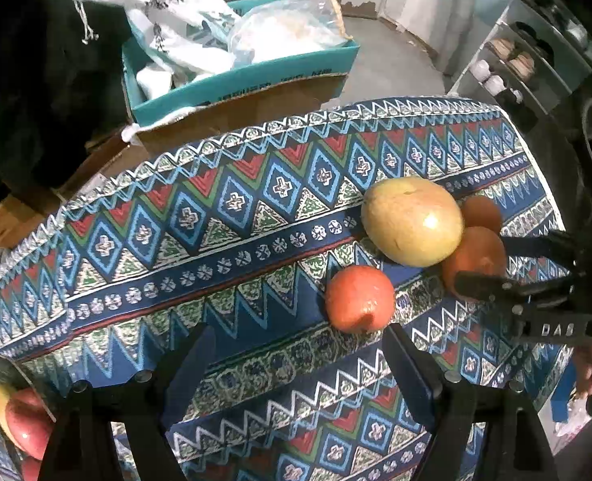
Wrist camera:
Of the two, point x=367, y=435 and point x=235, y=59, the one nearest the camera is point x=367, y=435.
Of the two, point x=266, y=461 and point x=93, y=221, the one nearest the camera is point x=266, y=461.
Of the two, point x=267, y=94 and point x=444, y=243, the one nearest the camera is point x=444, y=243.
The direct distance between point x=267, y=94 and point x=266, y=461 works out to 41.4 cm.
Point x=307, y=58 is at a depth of 28.0 cm.
